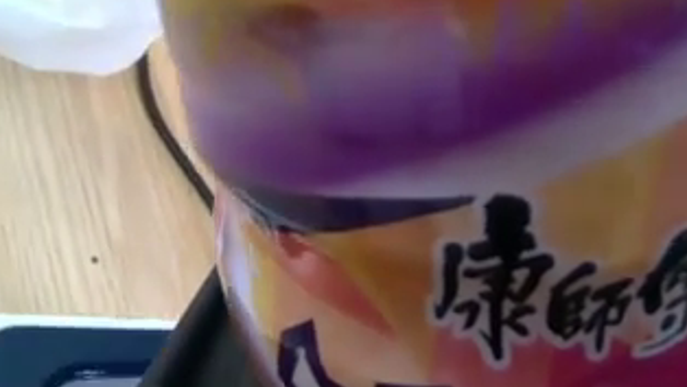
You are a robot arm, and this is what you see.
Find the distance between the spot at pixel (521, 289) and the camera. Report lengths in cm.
5.9
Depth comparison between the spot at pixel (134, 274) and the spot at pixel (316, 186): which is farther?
spot at pixel (134, 274)
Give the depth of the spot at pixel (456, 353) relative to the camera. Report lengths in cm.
6.3
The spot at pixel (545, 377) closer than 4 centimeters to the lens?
no
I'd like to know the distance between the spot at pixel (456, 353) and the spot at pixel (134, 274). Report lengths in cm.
19.3
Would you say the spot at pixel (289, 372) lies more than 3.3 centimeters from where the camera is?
yes
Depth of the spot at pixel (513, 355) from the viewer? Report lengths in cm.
6.2
